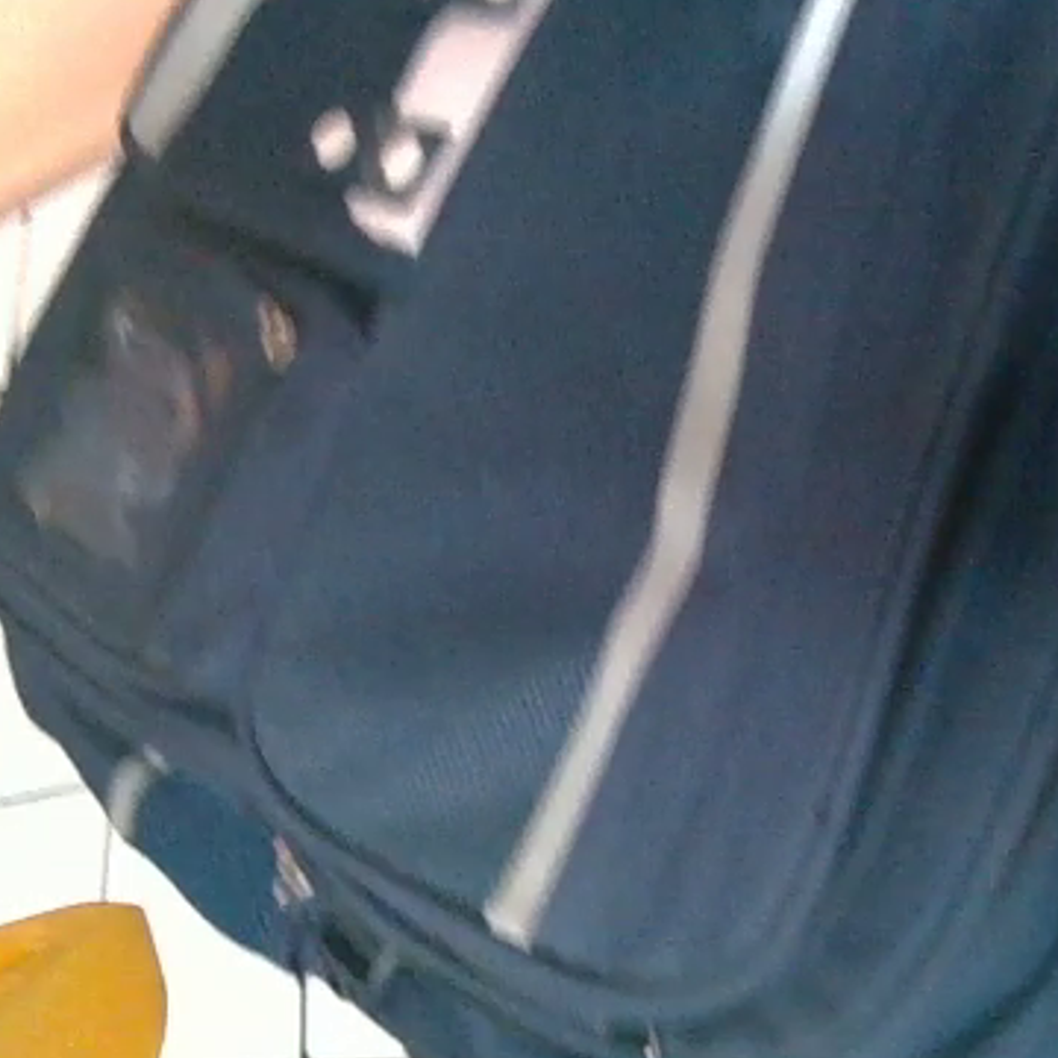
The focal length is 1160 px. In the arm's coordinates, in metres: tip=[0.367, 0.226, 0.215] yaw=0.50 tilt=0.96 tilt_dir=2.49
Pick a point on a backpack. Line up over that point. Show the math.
Backpack: at (768, 430)
Going straight down, the gripper lands at: (1008, 973)
Gap right in the picture ~ -0.023 m
Gap up in the picture ~ 0.093 m
Picture right, in the arm's axes = (cos(yaw), sin(yaw)) = (cos(0.50), sin(0.50)) = (0.878, 0.479)
Picture up, in the arm's axes = (-sin(yaw), cos(yaw)) = (-0.479, 0.878)
Move = gap right * picture right + gap up * picture up = -0.023 * (0.878, 0.479) + 0.093 * (-0.479, 0.878) = (-0.065, 0.071) m
New position = tip + move = (0.367, 0.226) + (-0.065, 0.071) = (0.302, 0.297) m
Length of the move = sqrt((-0.065)**2 + 0.071**2) = 0.096 m
Lined up before the move (within 0.02 m)? 0.096 >= 0.02, so no
